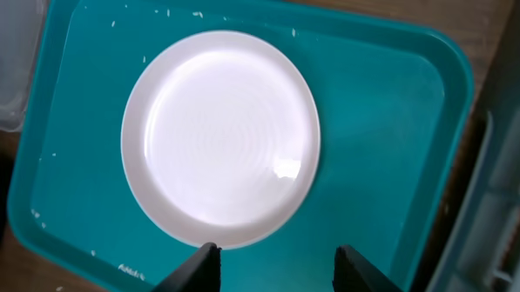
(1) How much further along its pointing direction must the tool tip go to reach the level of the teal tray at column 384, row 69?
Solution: 6.4 inches
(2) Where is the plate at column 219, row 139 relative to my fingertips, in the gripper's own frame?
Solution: left by 2.0 inches; down by 0.8 inches; forward by 6.4 inches
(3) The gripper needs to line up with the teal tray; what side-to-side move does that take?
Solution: right by 3.4 inches
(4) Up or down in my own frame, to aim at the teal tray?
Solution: up
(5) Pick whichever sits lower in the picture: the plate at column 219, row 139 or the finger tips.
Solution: the finger tips
